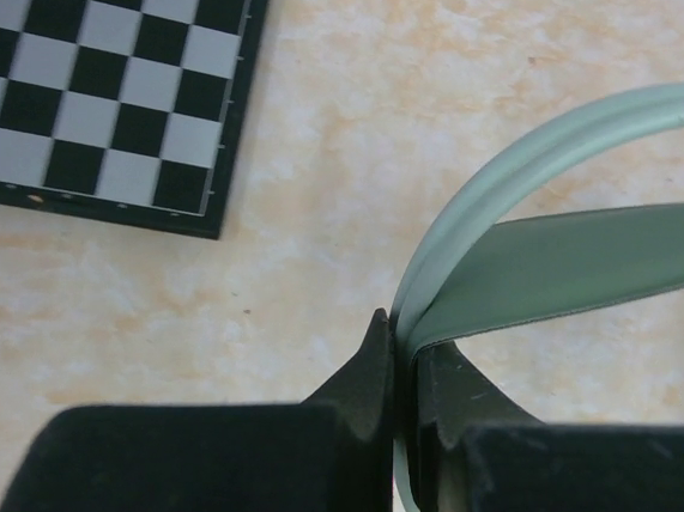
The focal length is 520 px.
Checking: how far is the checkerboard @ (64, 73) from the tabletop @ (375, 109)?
~22.7cm
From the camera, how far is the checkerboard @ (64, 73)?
~39.3cm
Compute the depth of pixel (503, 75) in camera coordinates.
~44.6cm
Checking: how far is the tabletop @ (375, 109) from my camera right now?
~43.1cm
